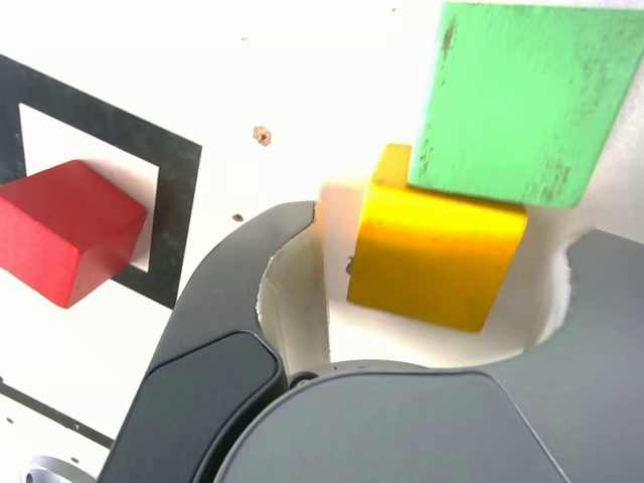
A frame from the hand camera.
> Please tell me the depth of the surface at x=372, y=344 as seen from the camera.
approx. 18.0 centimeters
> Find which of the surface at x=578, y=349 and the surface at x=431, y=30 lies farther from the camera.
the surface at x=431, y=30
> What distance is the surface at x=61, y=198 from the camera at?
approx. 15.8 centimeters
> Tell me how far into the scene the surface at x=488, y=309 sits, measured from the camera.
approx. 10.8 centimeters
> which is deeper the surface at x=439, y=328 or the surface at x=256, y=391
the surface at x=439, y=328
